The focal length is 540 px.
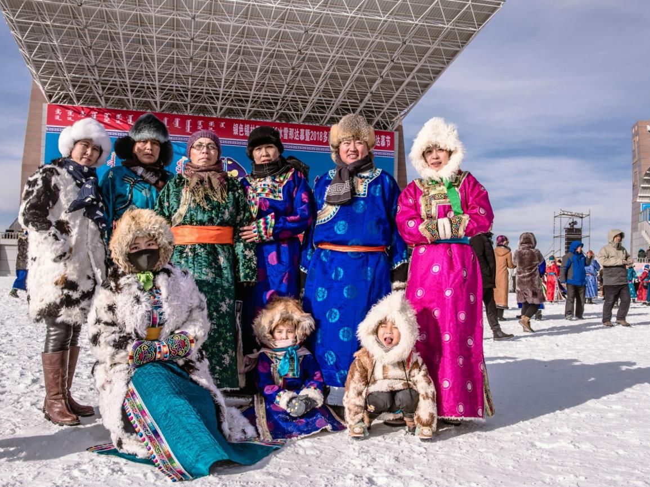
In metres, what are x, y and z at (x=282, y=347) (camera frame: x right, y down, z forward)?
(-0.21, 0.52, 2.70)

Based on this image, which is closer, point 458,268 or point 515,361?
point 458,268

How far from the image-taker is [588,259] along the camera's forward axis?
11709mm

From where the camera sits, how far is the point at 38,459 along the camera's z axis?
2.00m

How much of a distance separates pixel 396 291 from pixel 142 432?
1.38 m

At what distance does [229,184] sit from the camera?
2.88 metres

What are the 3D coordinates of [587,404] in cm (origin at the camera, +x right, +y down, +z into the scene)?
(153, 94, 315)

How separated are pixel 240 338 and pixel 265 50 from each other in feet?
39.8

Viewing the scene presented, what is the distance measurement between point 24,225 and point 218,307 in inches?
37.9

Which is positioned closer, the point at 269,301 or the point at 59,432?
the point at 59,432

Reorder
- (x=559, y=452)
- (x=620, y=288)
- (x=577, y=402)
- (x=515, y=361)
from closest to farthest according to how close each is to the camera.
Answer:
(x=559, y=452) < (x=577, y=402) < (x=515, y=361) < (x=620, y=288)

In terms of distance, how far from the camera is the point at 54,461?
1975 millimetres

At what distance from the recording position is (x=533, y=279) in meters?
7.35

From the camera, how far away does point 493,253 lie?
6.11 m

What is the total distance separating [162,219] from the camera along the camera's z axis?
2321mm

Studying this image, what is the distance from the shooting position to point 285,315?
2.69 m

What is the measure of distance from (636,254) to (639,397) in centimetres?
2524

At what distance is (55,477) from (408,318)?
1506 mm

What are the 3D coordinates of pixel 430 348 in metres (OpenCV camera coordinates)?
(0.51, 0.51, 2.59)

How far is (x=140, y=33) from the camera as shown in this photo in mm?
12506

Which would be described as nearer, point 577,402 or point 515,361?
point 577,402

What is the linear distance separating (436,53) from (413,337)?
525 inches

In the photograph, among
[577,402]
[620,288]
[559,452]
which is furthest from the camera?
[620,288]
